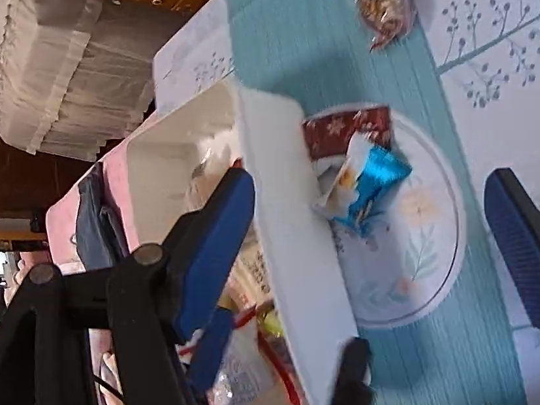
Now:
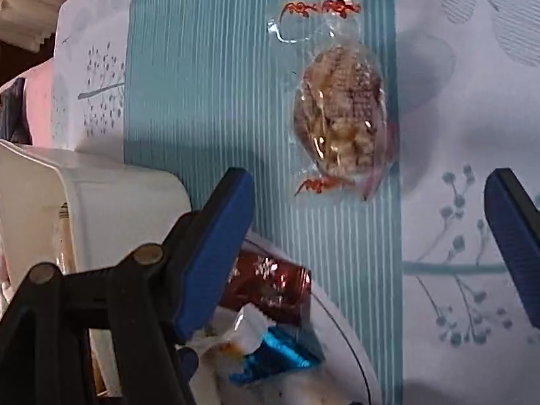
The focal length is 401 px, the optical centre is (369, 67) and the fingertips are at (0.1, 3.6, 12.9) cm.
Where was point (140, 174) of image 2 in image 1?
[268, 94]
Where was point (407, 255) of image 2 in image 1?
[438, 62]
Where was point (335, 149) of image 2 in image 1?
[382, 6]
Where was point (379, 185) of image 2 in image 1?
[411, 29]
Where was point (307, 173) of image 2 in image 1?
[372, 41]
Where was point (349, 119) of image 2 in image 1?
out of view
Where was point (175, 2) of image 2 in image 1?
out of view
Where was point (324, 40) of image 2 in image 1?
out of view
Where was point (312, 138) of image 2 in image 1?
[370, 16]
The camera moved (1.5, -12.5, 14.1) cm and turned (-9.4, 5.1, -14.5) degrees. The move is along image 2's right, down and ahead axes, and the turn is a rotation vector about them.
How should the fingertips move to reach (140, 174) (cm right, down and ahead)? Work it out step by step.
Match in image 1: (268, 94)
Lens distortion: too large to triangulate
Depth ≈ 20.1 cm
Right of the camera ≈ -13.4 cm
Down from the camera ≈ 6.2 cm
From the fingertips = (right, down, depth) - fingertips = (-13.4, 6.2, 20.1) - (0.1, 3.6, 12.9) = (-13.5, 2.6, 7.2) cm
If I closed now, would that point be between the fingertips? no
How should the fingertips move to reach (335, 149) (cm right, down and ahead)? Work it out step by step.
Match in image 1: (382, 6)
Lens distortion: small
Corrected for the turn = (382, 6) rotated by (9.4, -5.1, 14.5) degrees = (370, -62)
Shift in y = -62 - 149 = -211 px
Pixels from centre = -62 - 67 = -129 px
Depth = (focal length * move down - pixels from centre * move ahead) / shift = (401 * (-12.5) - (-129) * 14.1) / (-211) = (-5012.5 - (-1818.9)) / (-211) = -3193.6 / (-211) = 15.1 cm
Right of the camera = (x - centre x) * depth / focal length = (335 - 369) * 15.1 / 401 = -1.3 cm
Down from the camera = (y - centre y) * depth / focal length = (149 - 67) * 15.1 / 401 = 3.1 cm
From the fingertips = (right, down, depth) - fingertips = (-1.3, 3.1, 15.1) - (0.1, 3.6, 12.9) = (-1.4, -0.5, 2.2) cm
If I closed now, would that point be between the fingertips? no
